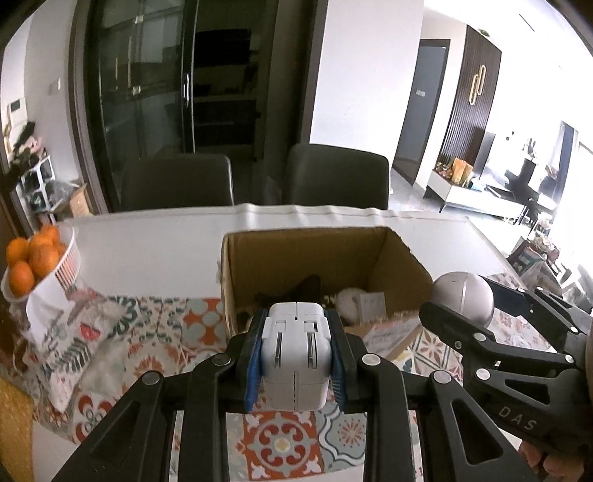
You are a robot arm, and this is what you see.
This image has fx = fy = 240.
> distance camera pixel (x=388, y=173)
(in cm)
81.8 cm
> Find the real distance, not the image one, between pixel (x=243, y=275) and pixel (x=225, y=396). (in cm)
27.5 cm
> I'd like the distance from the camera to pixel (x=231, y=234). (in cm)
28.7 cm
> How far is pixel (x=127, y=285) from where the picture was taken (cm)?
37.9 cm
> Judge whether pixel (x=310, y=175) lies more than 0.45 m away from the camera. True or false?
True
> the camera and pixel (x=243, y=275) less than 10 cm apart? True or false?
False
